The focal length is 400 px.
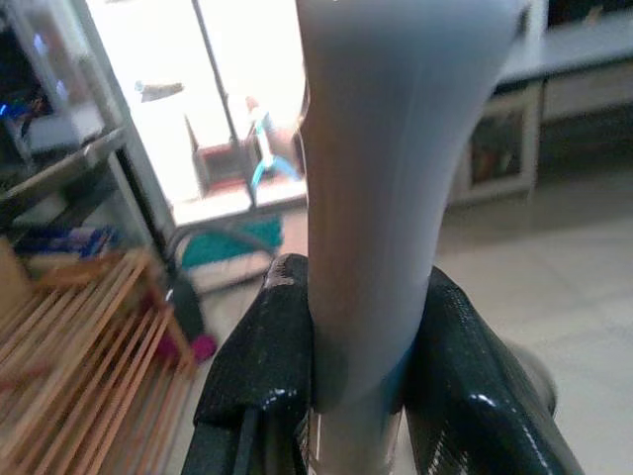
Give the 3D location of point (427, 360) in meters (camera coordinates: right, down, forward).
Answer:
(0.017, 0.019, 0.062)

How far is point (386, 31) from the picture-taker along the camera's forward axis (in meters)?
0.050

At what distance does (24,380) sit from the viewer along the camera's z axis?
0.648 m

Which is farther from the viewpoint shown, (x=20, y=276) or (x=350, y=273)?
(x=20, y=276)

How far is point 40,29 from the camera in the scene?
3.643 feet

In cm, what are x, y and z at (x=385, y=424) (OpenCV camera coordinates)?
(1.3, 3.6, 7.7)

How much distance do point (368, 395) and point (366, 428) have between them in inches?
0.41

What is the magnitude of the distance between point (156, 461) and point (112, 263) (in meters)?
0.452

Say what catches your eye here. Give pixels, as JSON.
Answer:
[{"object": "pale grey broom handle", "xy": [371, 168]}]

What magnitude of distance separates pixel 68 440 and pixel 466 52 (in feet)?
3.228

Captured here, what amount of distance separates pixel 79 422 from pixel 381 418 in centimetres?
95.9

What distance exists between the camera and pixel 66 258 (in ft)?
3.264

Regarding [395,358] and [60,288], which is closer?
[395,358]

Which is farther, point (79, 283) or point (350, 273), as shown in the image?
point (79, 283)

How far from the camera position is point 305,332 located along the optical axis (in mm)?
62

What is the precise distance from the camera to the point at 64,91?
1.142 meters

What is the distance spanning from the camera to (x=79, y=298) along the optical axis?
84.6cm

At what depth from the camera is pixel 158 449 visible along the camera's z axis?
2.978 ft
